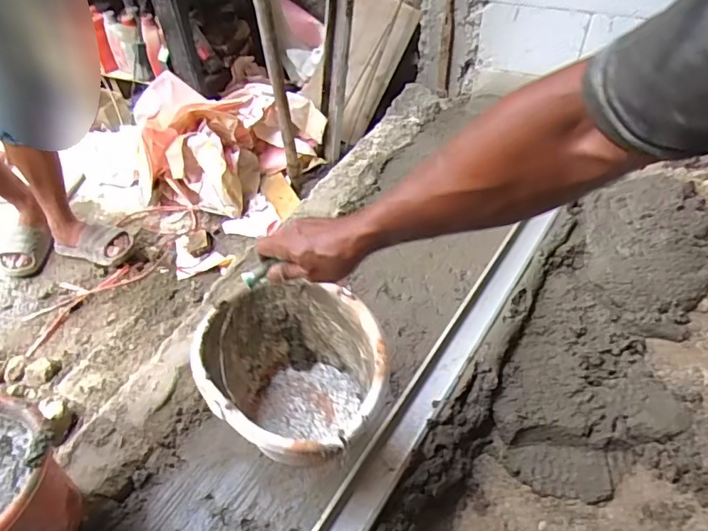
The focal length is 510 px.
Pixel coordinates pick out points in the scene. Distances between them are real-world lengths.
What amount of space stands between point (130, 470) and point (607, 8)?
1.570 m

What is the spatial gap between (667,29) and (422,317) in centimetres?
89.6

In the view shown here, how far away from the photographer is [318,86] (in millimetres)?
1711

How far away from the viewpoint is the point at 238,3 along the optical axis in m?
2.061

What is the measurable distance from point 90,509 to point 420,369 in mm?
633

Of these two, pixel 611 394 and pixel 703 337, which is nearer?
pixel 611 394

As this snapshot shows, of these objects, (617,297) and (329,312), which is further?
(617,297)

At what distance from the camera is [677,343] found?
1090 mm

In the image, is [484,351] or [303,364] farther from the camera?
[484,351]

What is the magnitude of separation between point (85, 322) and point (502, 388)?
105.8cm

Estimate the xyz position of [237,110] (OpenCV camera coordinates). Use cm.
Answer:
(-36.1, -48.0, 156.4)

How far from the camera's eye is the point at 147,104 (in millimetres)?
1706

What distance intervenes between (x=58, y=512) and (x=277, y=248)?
567mm

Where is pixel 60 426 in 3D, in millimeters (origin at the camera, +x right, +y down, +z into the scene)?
(-604, 332, 1038)

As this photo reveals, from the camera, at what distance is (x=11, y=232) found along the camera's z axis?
152.9 cm

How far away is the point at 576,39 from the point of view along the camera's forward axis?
57.25 inches

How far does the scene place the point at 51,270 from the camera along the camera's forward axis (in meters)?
1.470

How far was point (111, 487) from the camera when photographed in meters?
0.880

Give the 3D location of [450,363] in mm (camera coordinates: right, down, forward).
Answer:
(196, 199, 1026)

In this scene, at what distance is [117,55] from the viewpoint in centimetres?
189.0

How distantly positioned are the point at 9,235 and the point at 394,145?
1200 millimetres

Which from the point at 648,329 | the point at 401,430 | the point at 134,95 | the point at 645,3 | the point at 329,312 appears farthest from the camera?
the point at 134,95

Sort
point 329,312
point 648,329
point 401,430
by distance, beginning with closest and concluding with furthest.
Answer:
point 329,312 < point 401,430 < point 648,329
